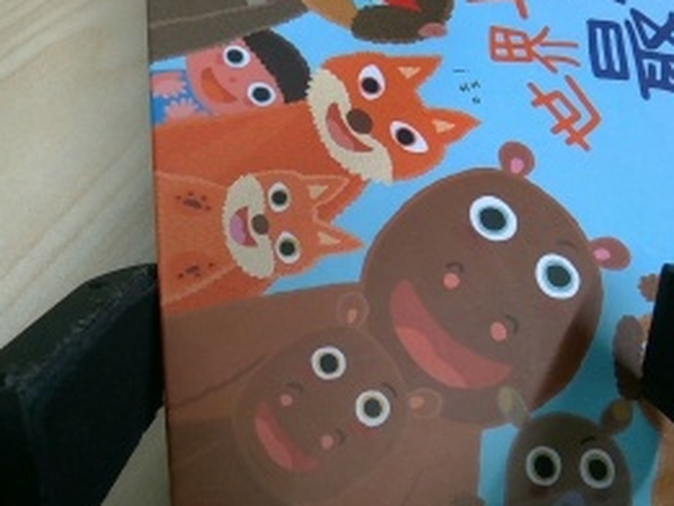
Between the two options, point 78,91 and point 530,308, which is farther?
point 78,91

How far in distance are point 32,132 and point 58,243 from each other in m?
0.030

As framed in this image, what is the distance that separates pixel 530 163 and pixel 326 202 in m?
0.040

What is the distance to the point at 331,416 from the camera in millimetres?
85

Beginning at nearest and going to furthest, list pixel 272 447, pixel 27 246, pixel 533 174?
pixel 272 447 → pixel 533 174 → pixel 27 246

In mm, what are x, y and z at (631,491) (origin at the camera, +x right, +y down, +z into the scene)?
(48, 39, 89)

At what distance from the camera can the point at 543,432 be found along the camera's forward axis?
90 millimetres

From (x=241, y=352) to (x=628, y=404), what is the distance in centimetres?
6.6

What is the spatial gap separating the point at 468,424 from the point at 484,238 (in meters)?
0.032

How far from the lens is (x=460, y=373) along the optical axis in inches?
3.55

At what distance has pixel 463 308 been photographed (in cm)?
9.3

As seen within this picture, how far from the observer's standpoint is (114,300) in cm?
7.7

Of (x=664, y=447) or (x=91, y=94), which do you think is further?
(x=91, y=94)

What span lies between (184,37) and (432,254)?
5.8 centimetres

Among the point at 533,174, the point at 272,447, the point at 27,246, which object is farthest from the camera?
the point at 27,246

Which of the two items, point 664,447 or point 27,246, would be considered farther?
point 27,246

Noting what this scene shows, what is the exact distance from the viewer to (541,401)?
9.1 centimetres

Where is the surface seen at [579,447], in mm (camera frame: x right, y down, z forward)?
(40, 32, 90)

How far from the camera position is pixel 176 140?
0.094 meters

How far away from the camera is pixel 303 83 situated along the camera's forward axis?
0.101 m

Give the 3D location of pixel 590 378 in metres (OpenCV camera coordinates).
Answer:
(0.043, 0.021, 0.094)

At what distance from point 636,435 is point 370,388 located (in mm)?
46

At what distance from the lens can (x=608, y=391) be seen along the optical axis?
93 mm
